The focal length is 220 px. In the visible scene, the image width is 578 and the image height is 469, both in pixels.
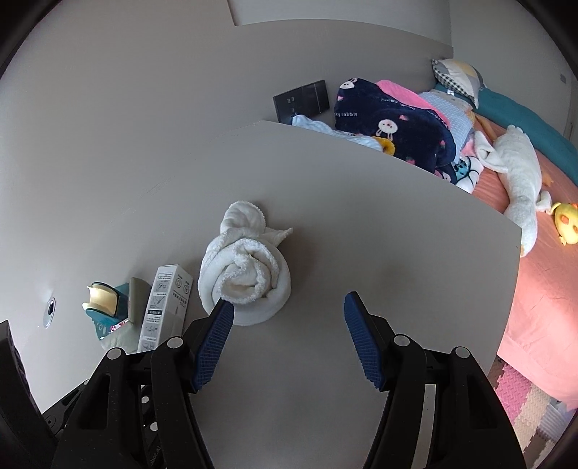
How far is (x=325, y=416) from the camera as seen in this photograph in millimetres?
113

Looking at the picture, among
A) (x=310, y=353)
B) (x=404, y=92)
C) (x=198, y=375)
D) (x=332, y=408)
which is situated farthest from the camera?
(x=404, y=92)

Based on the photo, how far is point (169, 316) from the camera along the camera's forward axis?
155 mm

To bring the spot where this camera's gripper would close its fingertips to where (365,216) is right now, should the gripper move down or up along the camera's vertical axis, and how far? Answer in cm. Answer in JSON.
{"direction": "up", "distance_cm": 6.2}

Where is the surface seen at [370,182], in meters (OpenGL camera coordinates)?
(0.093, 0.069, -0.236)

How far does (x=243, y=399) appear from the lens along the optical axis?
12.9 cm

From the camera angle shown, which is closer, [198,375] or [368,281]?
[198,375]

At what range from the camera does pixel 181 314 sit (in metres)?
0.169

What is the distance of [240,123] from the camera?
388 mm

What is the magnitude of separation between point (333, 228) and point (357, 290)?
0.066 metres

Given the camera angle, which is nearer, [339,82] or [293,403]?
[293,403]

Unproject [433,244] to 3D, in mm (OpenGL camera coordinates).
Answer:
(134, -1, -175)

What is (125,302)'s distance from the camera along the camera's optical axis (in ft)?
0.559

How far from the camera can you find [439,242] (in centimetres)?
17.4

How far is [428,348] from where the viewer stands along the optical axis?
125 mm

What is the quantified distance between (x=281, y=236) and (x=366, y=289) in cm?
8.6

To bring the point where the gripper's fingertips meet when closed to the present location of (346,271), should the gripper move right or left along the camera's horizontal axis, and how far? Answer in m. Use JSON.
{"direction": "right", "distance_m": 0.046}

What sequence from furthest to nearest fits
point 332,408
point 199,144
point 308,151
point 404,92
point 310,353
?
1. point 404,92
2. point 199,144
3. point 308,151
4. point 310,353
5. point 332,408

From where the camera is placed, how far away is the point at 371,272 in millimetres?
173

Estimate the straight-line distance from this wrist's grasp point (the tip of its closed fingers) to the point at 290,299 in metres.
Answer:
0.043

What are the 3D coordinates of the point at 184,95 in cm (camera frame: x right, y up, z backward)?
(-17.5, 24.6, -28.1)

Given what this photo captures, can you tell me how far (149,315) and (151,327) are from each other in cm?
1.2

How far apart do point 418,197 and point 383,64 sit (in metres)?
0.745

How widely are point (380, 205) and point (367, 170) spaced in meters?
0.061

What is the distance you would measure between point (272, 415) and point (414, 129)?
1.611ft

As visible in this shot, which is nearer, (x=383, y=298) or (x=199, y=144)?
(x=383, y=298)

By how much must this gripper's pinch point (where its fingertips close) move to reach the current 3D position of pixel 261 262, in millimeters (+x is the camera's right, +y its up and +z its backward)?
(-18, 25, -2)
